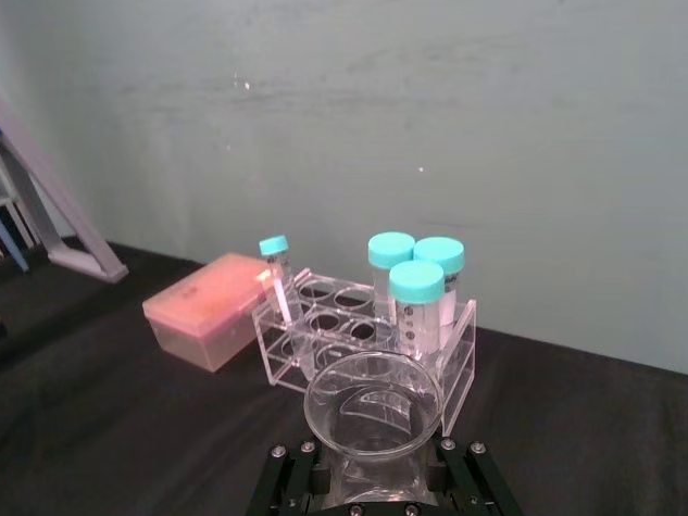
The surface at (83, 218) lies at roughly 53 centimetres from the camera.
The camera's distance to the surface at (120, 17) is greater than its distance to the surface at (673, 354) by 24 centimetres.
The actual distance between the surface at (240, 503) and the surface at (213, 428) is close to 7 centimetres.
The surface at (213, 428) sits 33 centimetres from the camera.
